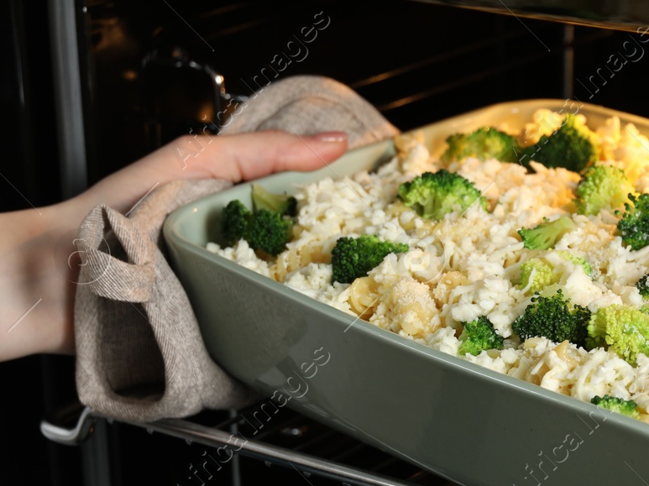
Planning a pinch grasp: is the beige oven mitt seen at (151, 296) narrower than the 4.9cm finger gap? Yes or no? no
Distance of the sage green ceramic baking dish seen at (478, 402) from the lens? 71.7cm
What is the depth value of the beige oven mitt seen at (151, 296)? 79.7cm
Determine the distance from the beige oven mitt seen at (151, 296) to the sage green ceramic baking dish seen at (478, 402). 17.9cm
